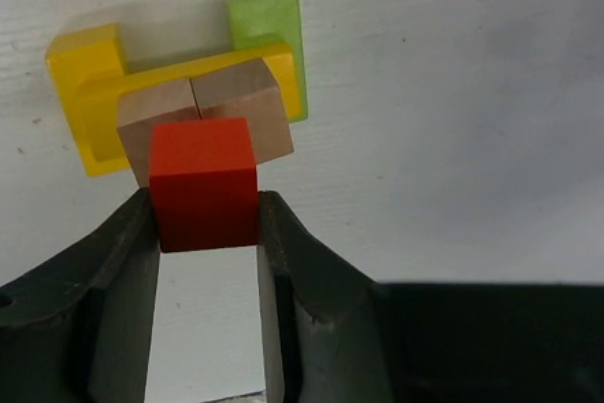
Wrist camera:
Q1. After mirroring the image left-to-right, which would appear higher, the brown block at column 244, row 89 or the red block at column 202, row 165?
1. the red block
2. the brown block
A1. 2

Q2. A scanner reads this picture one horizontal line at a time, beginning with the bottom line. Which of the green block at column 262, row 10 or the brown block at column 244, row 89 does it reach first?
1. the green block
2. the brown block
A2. 2

